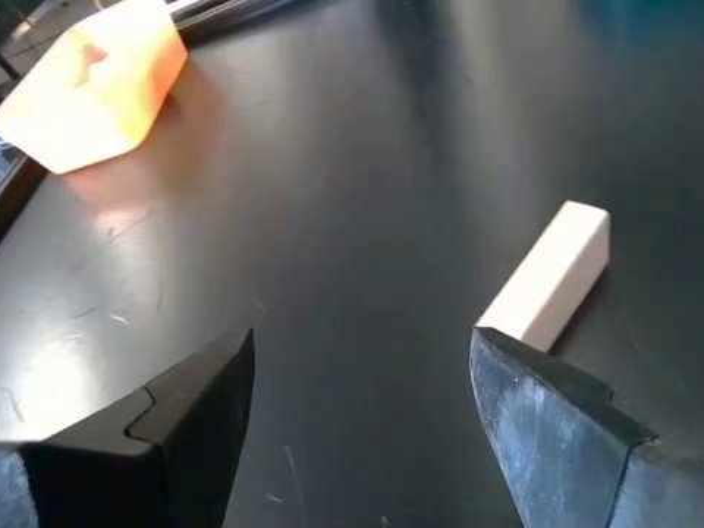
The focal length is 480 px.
Query: Of point <16, 153> and point <364, 197>, which one is farther from the camera?
Result: point <16, 153>
Query: What distance separates point <461, 194> from the camera, in centimetres? Just the number.
Result: 23.6
Query: Q: distance between point <16, 153> and point <364, 197>, in centimetres? Just the number.
Result: 44.7
Query: Report the depth value at point <5, 85>. Measure in centimetres. Just the number.
Result: 360.1
Query: the camera and point <547, 351> less than 20 cm apart? Reply YES or NO.
Result: YES.
